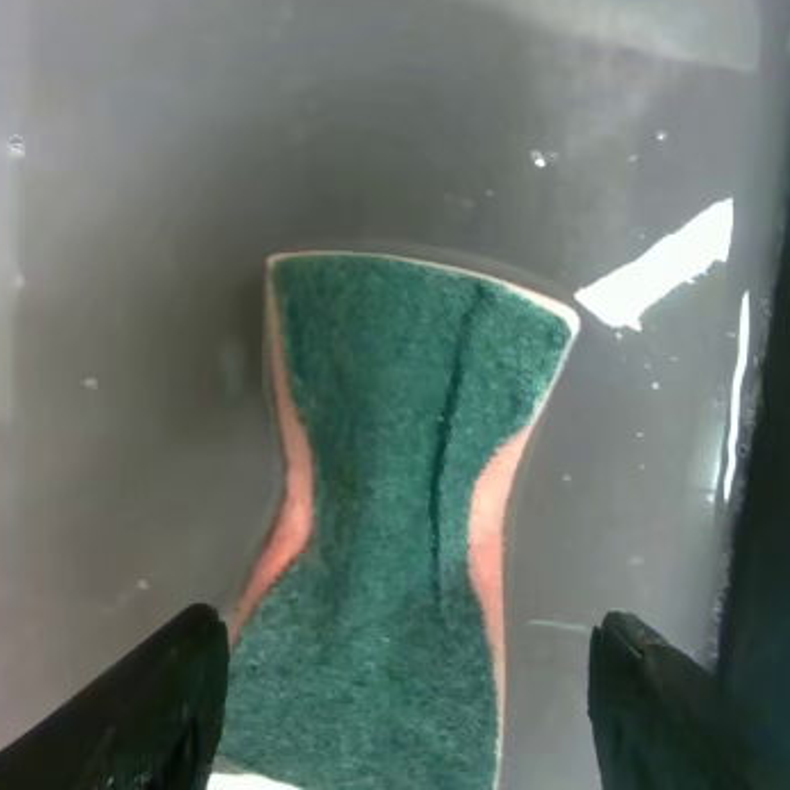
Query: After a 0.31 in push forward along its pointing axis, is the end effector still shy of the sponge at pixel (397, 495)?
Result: Yes
